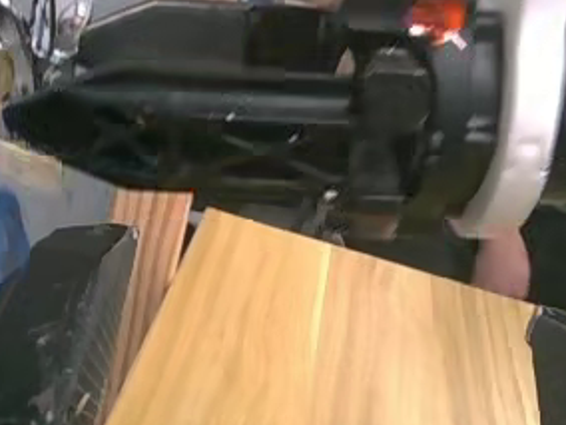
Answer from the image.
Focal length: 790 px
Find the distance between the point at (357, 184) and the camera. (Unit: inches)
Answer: 7 in.
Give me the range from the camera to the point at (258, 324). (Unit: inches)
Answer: Maybe 19 in.
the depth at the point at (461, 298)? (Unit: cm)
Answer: It's roughly 55 cm from the lens.
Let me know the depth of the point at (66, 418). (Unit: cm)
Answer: 7 cm.
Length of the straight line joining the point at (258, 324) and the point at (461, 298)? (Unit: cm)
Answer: 16 cm
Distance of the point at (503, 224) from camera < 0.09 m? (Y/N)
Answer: N
